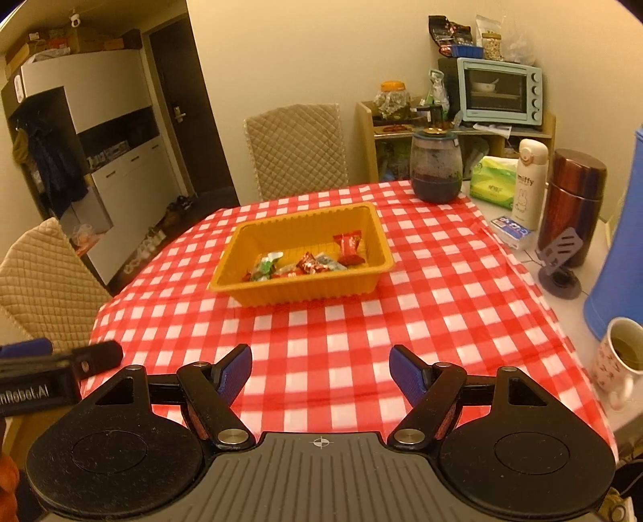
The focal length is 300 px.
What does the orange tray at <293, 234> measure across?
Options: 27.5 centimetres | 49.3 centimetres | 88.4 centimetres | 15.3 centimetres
27.5 centimetres
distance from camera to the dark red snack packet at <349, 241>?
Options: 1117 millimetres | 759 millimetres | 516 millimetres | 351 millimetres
516 millimetres
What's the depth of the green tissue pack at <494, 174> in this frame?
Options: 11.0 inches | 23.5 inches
23.5 inches
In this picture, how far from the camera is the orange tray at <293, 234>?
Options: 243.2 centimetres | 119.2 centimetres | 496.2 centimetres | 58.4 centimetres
58.4 centimetres
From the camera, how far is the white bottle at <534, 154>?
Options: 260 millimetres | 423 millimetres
423 millimetres
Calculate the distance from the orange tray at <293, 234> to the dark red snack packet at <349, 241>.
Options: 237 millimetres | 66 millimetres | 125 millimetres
125 millimetres
